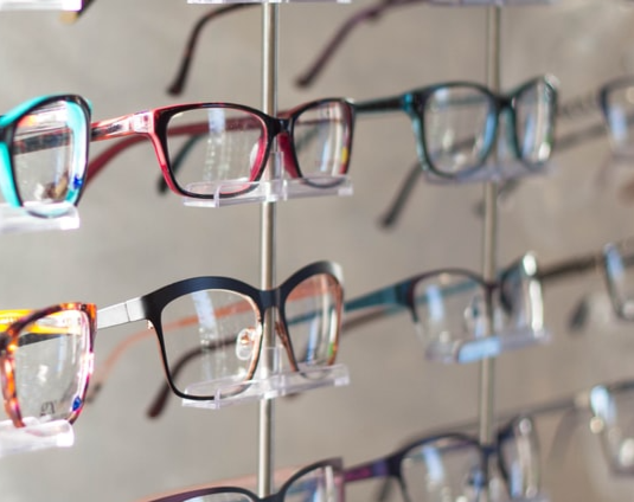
Quick one: depth of the eyewear display stand at column 269, row 190 (cm)? Round it. Answer in JSON.
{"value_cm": 92}
Quick one: depth of the rectangular glasses at column 236, row 146 (cm)? Round it. Answer in JSON.
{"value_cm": 93}
Quick one: depth of the black eyeglass frame at column 230, row 284 (cm)? Round it. Answer in JSON.
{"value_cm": 92}
Quick one: depth of the spot at pixel column 53, row 264 (cm)? Round it. Answer in JSON.
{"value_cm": 104}
Quick one: depth of the spot at pixel column 308, row 156 (cm)? Round it. Answer in JSON.
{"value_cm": 96}
Quick one: depth of the spot at pixel column 125, row 342 (cm)? Round it. Answer in JSON.
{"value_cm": 106}
